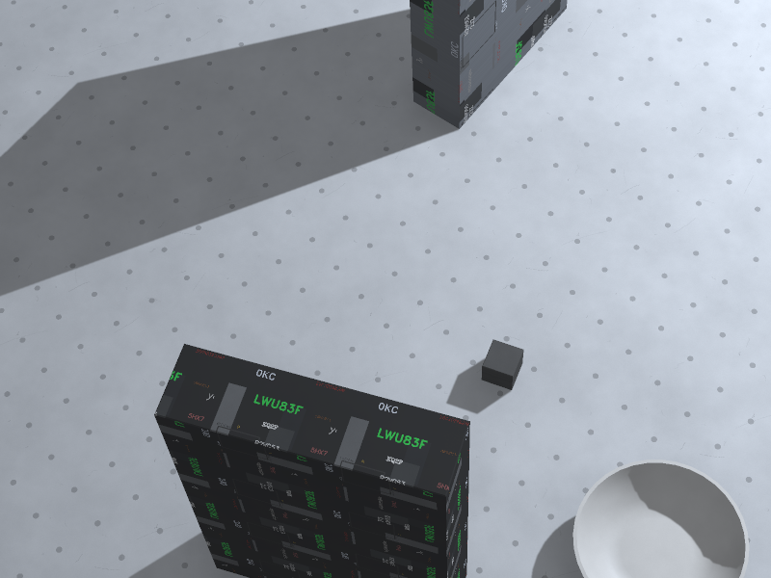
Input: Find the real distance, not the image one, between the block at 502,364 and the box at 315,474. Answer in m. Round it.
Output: 0.4 metres or so.
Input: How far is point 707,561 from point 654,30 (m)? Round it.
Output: Around 0.6 metres, point to point.
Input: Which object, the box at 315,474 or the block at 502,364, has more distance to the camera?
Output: The block is more distant.
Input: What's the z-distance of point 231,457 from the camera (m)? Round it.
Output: The depth is 1.1 metres.
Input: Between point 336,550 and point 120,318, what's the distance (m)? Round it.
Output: 0.4 metres or so.
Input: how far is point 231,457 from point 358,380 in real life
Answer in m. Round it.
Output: ~0.3 metres
